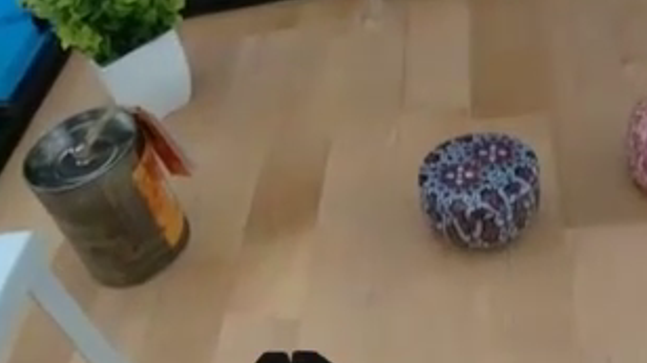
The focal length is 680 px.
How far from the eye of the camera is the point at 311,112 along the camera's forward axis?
0.53 m

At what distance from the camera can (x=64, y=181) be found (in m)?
0.39

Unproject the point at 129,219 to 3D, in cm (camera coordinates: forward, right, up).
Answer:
(40.6, -11.9, -2.3)

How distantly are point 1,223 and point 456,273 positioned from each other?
13.96 inches

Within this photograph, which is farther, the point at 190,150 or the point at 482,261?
the point at 190,150

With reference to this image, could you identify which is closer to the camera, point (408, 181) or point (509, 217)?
point (509, 217)

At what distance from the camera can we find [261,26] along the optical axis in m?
0.65

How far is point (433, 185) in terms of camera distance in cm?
39.0

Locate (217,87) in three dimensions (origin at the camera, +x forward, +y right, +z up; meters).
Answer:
(0.590, -0.093, 0.081)

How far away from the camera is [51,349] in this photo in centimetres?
40.8

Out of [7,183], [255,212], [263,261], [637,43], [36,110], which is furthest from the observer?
[36,110]

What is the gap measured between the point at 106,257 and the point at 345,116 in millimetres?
207

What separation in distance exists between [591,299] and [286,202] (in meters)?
0.19

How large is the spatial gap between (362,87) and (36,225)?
0.27m

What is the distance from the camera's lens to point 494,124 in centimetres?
48.0

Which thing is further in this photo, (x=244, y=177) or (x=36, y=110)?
(x=36, y=110)

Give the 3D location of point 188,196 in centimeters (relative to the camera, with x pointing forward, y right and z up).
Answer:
(49.1, -10.0, -1.1)

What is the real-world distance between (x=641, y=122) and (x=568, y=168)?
5.2 centimetres

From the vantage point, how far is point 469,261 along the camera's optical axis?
1.303ft

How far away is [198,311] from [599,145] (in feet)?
0.87

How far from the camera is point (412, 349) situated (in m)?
0.36

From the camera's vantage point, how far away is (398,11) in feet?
2.00

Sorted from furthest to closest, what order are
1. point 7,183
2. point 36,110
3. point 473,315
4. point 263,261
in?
point 36,110
point 7,183
point 263,261
point 473,315
